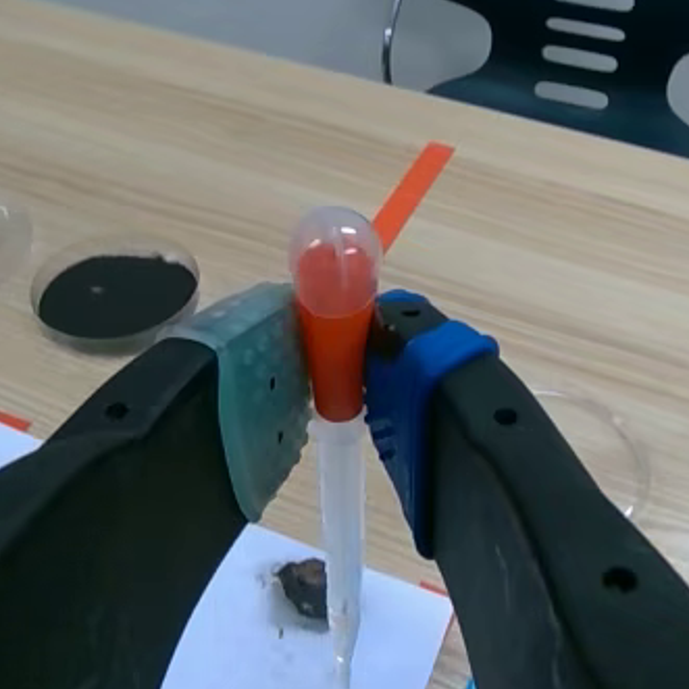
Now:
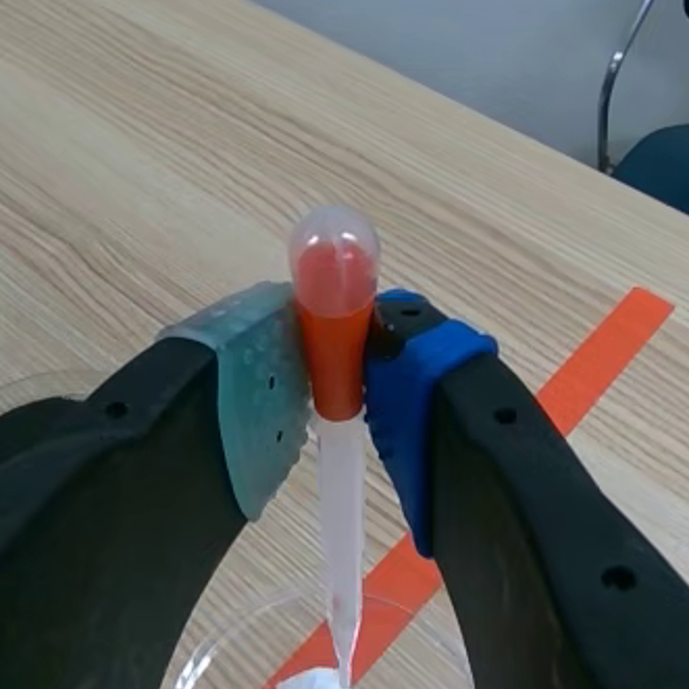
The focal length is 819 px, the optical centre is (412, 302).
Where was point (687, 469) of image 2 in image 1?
[476, 221]
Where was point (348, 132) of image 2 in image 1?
[220, 88]
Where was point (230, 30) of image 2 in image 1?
[108, 38]
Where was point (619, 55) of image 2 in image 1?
[389, 31]
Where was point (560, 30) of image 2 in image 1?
[339, 20]
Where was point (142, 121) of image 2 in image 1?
[72, 104]
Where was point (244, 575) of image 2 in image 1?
hidden
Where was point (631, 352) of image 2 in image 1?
[433, 174]
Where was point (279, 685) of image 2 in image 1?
hidden
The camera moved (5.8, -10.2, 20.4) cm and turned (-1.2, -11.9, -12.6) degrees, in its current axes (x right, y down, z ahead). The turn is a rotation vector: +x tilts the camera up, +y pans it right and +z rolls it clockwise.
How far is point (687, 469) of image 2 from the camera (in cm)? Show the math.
Same point in image 1: (476, 221)
Lens distortion: small
With the camera's turn undone = (476, 221) rotated by (1.2, 11.9, 12.6) degrees = (671, 236)
Shift in y = 236 - 469 = -233 px
Pixels from centre = 236 - 302 = -66 px
Depth = (focal length * move down - pixels from centre * move ahead) / shift = (819 * (-10.2) - (-66) * 20.4) / (-233) = (-8353.8 - (-1346.4)) / (-233) = -7007.4 / (-233) = 30.1 cm
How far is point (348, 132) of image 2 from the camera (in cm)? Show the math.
Same point in image 1: (220, 88)
Lens distortion: small
With the camera's turn undone = (220, 88) rotated by (1.2, 11.9, 12.6) degrees = (444, 56)
Shift in x = 444 - 348 = 96 px
Pixels from centre = 444 - 412 = 32 px
Depth = (focal length * move right - pixels from centre * move ahead) / shift = (819 * 5.8 - 32 * 20.4) / 96 = (4750.2 - 652.8) / 96 = 4097.4 / 96 = 42.7 cm
